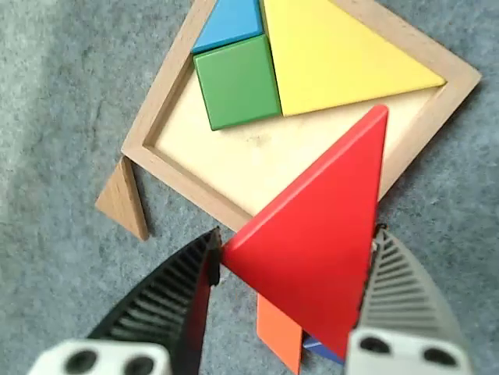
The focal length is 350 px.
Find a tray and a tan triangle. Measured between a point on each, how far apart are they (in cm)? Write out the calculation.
Tray: pixel (183, 187), depth ≈ 18.3 cm
Tan triangle: pixel (125, 199), depth ≈ 19.2 cm
Gap across the image ≈ 3.4 cm
Depth gap = 19.2 − 18.3 = 0.9 cm
Straight-line distance = √(gap across the image² + depth gap²) = √(3.4² + 0.9²) = 3.5 cm
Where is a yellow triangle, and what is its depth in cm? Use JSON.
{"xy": [335, 58], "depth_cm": 15.0}
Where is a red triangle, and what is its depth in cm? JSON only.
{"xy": [320, 250], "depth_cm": 11.9}
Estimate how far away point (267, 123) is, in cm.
17.1
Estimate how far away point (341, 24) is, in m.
0.146
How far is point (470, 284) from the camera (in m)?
0.170
